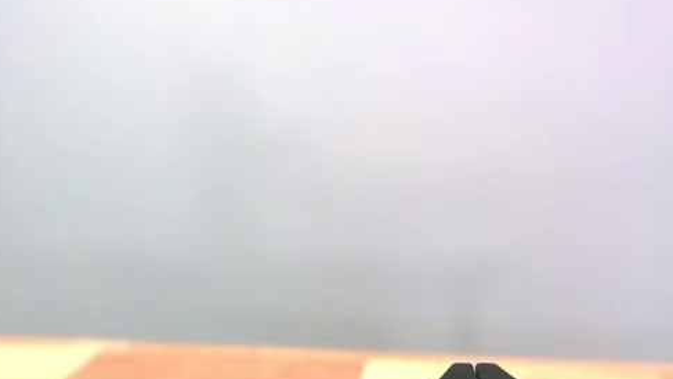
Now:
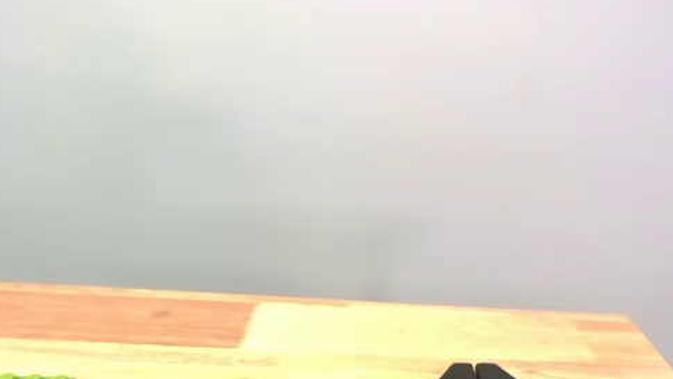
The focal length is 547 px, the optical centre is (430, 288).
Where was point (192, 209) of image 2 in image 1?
[299, 258]
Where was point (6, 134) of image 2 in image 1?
[147, 202]
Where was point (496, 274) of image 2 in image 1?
[584, 309]
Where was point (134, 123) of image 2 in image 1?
[249, 186]
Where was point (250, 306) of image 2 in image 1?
[360, 362]
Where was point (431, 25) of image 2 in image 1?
[513, 79]
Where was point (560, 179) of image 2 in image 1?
[645, 215]
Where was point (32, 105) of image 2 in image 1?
[167, 176]
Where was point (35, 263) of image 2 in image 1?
[168, 309]
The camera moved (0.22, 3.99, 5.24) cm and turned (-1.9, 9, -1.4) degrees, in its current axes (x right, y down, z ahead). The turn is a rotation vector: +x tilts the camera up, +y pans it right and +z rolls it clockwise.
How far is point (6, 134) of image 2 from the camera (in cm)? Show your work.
In image 1: (147, 202)
Lens distortion: small
Without the rotation = (147, 202) rotated by (1.9, -9, 1.4) degrees = (28, 165)
Parallax in y = 165 - 134 = 31 px
Pixels from centre = 165 - 288 = -123 px
Depth = (focal length * move down - pixels from centre * move ahead) / parallax = (547 * 3.99 - (-123) * 5.24) / 31 = (2182.53 - (-644.52)) / 31 = 2827.05 / 31 = 91.2 cm
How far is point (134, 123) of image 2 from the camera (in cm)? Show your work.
In image 1: (249, 186)
Lens distortion: small
Without the rotation = (249, 186) rotated by (1.9, -9, 1.4) degrees = (149, 154)
Parallax in y = 154 - 123 = 31 px
Pixels from centre = 154 - 288 = -134 px
Depth = (focal length * move down - pixels from centre * move ahead) / parallax = (547 * 3.99 - (-134) * 5.24) / 31 = (2182.53 - (-702.16)) / 31 = 2884.69 / 31 = 93.1 cm
